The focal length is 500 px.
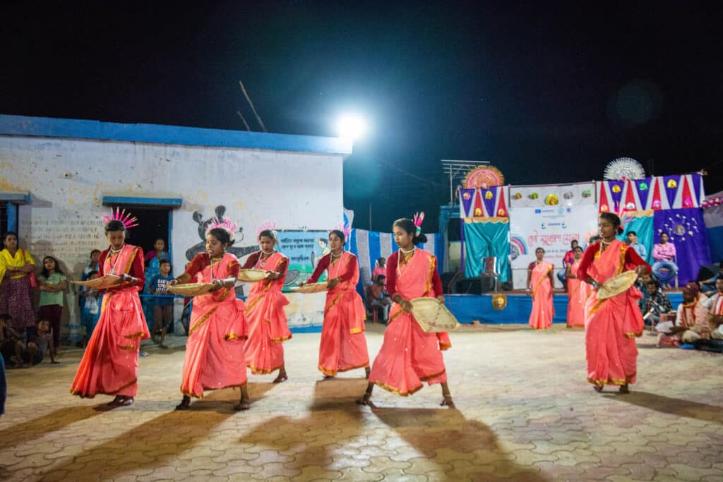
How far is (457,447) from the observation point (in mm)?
3670

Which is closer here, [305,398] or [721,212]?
[305,398]

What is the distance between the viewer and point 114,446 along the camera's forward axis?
376cm

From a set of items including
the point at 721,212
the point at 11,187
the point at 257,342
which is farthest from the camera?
the point at 721,212

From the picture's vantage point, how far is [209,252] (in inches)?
198

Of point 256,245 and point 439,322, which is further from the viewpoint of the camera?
point 256,245

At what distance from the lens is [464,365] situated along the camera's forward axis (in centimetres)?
709

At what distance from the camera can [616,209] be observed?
48.9ft

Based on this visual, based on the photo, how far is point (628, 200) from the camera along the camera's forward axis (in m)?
14.8

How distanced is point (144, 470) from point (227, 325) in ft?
5.82

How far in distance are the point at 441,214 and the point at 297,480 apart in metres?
17.5

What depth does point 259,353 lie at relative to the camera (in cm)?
610

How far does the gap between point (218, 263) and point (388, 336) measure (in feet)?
6.00

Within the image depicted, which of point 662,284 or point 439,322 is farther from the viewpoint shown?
point 662,284

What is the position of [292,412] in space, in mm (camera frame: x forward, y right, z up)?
(4727, -646, -1610)

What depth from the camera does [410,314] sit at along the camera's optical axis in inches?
193

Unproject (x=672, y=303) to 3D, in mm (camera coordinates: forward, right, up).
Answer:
(11828, 7303, -1459)

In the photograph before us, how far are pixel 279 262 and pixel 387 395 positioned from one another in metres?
2.04

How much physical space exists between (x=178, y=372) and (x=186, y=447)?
342 cm

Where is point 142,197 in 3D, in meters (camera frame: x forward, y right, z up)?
(10.45, -4.53, 0.89)

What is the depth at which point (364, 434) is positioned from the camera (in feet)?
13.1

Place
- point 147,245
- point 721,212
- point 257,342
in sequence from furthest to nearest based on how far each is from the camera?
1. point 721,212
2. point 147,245
3. point 257,342

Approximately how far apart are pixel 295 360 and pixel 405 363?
340cm
